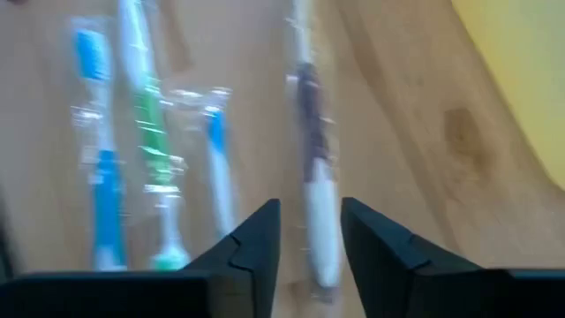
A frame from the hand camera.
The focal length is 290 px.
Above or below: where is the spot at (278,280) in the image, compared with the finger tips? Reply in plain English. The spot at (278,280) appears below the finger tips in the image.
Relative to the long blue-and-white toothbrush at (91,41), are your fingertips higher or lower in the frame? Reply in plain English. The fingertips are lower in the frame.
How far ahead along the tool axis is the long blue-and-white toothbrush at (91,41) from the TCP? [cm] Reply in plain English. Depth-wise, along the approach, the long blue-and-white toothbrush at (91,41) lies in front of the fingers by 7.2cm.
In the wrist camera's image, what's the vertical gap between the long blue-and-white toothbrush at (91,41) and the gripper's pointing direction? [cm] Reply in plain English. In the eye-in-hand camera, the up/down gap between the gripper's aim and the long blue-and-white toothbrush at (91,41) is 6.2cm up.
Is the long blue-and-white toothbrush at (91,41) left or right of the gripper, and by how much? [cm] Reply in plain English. The side offset from the fingertips to the long blue-and-white toothbrush at (91,41) works out to 11.9cm to the left.
